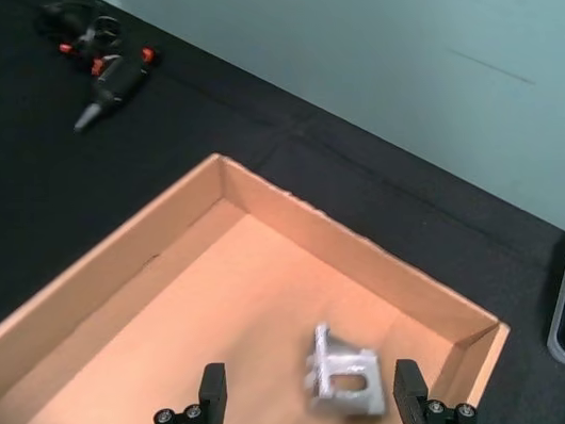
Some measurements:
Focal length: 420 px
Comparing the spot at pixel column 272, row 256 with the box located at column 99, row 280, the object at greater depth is the spot at pixel column 272, row 256.
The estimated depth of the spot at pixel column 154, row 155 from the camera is 13 inches.
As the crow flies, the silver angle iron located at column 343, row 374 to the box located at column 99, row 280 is 6 inches.
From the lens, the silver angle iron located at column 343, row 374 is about 9 inches away.
